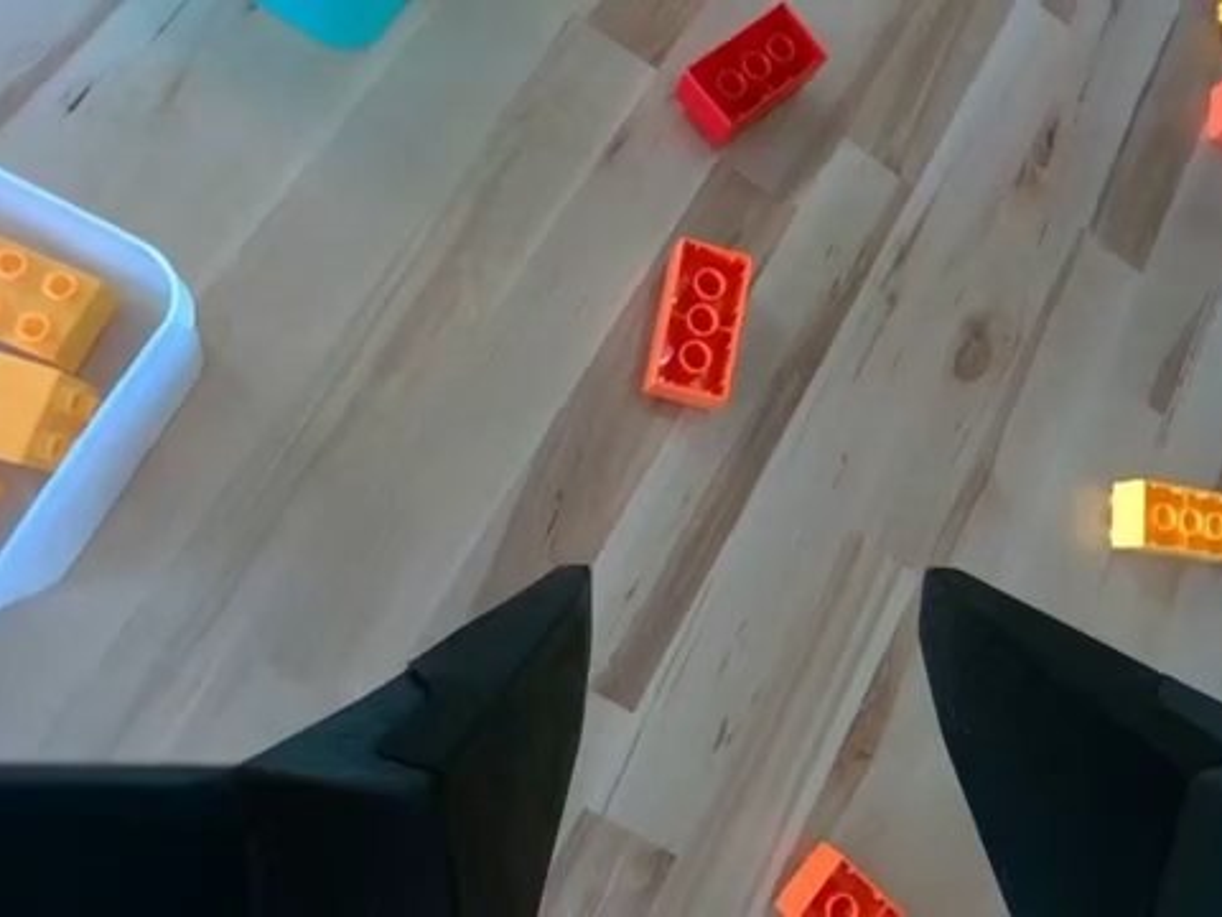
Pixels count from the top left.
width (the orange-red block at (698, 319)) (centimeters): 3
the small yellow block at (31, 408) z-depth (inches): 10
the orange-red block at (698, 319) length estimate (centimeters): 7
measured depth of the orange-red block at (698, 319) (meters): 0.35
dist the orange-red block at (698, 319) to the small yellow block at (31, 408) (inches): 9
